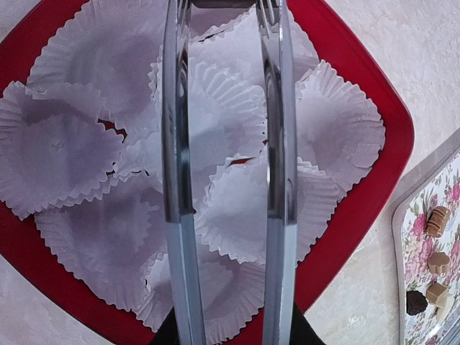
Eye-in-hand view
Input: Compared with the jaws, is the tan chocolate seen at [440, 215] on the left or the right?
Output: right
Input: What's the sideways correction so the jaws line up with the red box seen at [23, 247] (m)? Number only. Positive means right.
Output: -0.095
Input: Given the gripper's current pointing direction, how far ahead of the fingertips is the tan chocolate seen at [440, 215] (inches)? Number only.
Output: 3.5
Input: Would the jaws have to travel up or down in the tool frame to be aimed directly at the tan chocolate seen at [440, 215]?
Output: down
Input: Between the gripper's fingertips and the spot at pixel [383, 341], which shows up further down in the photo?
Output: the spot at pixel [383, 341]
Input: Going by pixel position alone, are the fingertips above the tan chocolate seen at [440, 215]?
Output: no
